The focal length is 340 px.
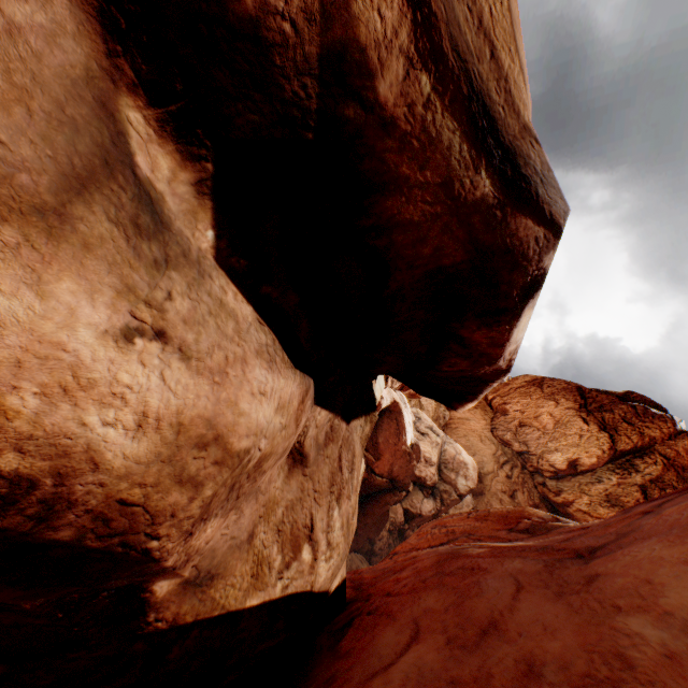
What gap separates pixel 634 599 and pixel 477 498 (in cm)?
4028

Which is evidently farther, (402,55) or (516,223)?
(516,223)

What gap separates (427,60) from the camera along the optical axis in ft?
6.91

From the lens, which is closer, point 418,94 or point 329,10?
point 329,10

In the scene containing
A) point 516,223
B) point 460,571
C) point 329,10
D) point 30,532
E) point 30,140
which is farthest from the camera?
point 460,571

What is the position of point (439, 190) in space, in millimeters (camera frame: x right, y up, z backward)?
(721, 1161, -2607)

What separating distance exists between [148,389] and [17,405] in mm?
473

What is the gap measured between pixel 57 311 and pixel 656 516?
7.32m

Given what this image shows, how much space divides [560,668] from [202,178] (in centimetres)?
439

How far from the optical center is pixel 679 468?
29328mm

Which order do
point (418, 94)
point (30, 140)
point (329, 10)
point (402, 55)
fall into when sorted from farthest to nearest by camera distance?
point (418, 94)
point (402, 55)
point (329, 10)
point (30, 140)

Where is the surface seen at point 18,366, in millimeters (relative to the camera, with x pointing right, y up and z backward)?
(-1169, -79, -1236)

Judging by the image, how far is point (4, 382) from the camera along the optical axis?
1223mm

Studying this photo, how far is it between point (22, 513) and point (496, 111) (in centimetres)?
394

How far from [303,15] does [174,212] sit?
46.2 inches

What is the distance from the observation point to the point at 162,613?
8.49 ft

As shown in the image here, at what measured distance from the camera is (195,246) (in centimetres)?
210

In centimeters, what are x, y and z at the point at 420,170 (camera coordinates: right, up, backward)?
(55, 123, -245)

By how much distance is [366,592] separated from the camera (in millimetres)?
5867

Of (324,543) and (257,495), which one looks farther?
(324,543)

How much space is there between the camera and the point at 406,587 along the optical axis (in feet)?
17.0

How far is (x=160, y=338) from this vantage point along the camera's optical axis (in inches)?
68.4

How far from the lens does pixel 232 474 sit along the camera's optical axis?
2254 mm
